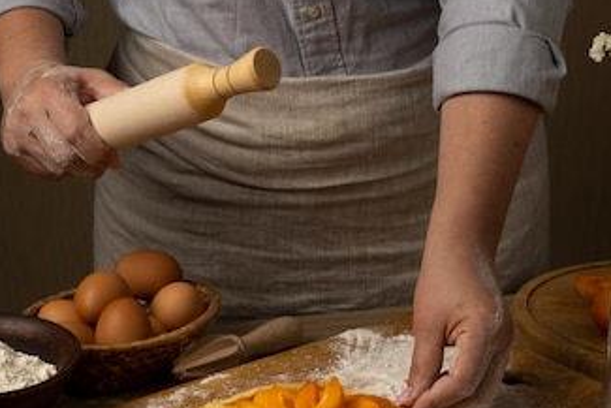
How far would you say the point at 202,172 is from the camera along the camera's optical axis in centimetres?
211

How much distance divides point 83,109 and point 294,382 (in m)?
0.42

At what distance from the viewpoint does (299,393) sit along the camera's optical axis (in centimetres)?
148

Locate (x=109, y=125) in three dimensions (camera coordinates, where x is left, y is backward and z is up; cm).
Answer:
(23, -162, 9)

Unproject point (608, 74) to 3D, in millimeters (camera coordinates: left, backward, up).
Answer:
(-799, -3675, 341)

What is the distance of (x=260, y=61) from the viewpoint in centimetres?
143

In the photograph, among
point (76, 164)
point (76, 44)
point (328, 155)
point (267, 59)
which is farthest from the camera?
point (76, 44)

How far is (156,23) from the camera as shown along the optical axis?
6.91ft

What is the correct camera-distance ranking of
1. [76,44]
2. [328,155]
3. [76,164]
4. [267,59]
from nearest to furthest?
[267,59]
[76,164]
[328,155]
[76,44]

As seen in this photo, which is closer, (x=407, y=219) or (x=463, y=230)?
(x=463, y=230)

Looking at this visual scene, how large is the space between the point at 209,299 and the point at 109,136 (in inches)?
10.4

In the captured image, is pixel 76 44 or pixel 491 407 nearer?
pixel 491 407

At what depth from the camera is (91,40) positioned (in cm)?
342

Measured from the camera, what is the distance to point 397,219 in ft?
6.95

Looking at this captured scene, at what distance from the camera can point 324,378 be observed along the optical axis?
1.68 metres

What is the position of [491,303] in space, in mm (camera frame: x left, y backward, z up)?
(-212, -1568, -114)

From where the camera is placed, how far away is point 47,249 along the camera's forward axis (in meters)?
3.51

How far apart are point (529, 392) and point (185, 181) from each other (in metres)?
0.70

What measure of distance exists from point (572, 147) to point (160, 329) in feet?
7.32

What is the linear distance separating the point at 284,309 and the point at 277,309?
0.01 m

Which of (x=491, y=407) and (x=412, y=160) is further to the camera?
(x=412, y=160)

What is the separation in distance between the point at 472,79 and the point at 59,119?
1.68 feet

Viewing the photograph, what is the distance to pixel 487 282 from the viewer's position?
160 centimetres
